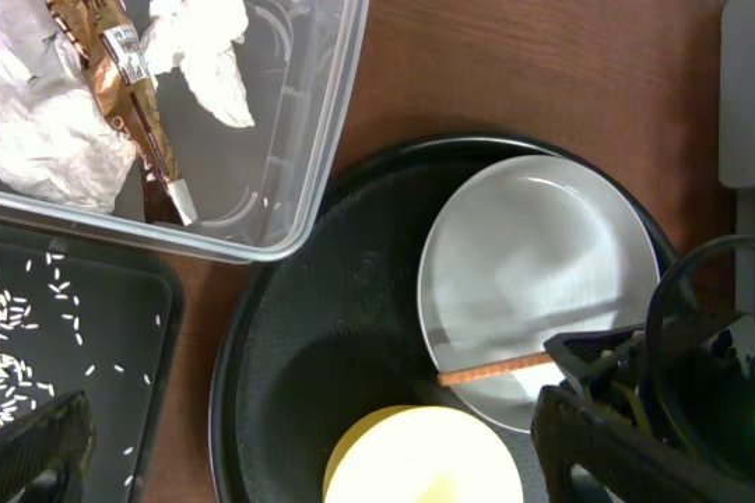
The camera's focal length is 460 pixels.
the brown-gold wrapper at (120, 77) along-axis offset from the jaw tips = 18.3cm
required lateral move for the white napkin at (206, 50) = Left
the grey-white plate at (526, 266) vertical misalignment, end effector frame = Down by 8.0cm
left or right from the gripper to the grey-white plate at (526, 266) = Right
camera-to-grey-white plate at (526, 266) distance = 32.5cm
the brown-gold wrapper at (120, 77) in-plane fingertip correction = Left by 10.3cm; up by 5.0cm
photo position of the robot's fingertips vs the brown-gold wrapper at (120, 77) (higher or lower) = Lower
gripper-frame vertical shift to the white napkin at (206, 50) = Up by 6.2cm
